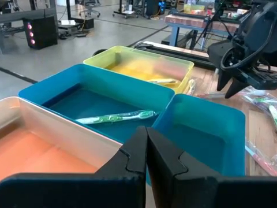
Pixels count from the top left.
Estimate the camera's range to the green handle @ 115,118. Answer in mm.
About 386 mm.
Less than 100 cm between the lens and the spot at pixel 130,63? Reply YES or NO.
YES.
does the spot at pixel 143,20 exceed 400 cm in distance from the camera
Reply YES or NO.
YES.
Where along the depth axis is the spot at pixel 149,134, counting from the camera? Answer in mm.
About 92 mm.
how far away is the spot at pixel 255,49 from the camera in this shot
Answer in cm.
About 33.7 cm.
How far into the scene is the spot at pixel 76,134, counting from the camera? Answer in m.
About 0.288 m.
